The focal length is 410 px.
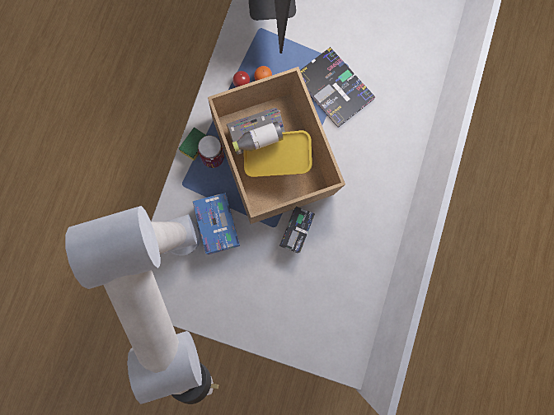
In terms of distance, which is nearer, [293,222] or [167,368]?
[167,368]

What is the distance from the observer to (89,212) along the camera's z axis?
6.316ft

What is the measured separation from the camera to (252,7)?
148.0 centimetres

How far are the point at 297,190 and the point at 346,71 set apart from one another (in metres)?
0.459

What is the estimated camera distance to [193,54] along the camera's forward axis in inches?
82.27

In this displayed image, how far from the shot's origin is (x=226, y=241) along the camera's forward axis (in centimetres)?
126.5

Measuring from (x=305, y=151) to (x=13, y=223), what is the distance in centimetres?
151.8

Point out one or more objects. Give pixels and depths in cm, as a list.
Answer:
- tray (281, 156): 130.4 cm
- bottle (259, 137): 123.2 cm
- sponge (191, 144): 135.2 cm

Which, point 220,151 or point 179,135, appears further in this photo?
point 179,135

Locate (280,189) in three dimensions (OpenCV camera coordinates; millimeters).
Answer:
(12, -60, 1389)

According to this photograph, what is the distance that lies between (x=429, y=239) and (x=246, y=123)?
0.652m

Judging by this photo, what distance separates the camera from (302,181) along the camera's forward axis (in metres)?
1.399

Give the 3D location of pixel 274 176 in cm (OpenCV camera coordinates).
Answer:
(-0.7, -10.6, 139.4)

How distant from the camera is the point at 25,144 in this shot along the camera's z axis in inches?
76.85

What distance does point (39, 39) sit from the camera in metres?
2.043

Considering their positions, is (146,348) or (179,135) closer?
(146,348)

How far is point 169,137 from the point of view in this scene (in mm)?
2013

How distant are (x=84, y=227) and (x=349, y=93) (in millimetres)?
1117
